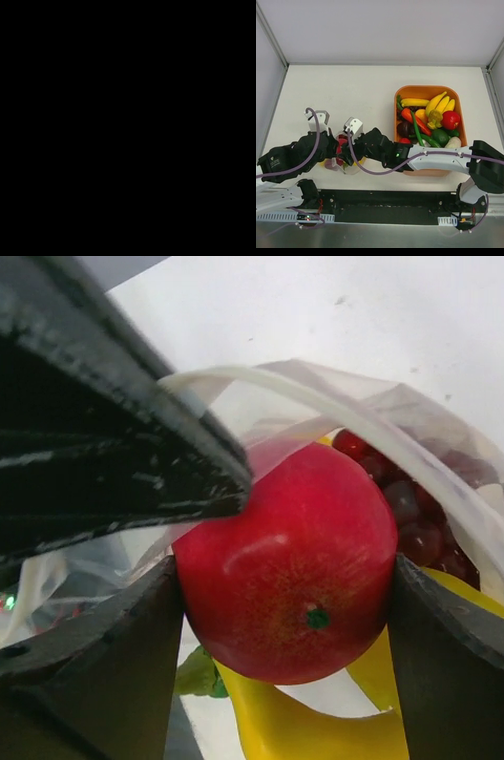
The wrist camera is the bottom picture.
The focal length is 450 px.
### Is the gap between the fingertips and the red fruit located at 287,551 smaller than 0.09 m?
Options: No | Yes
Yes

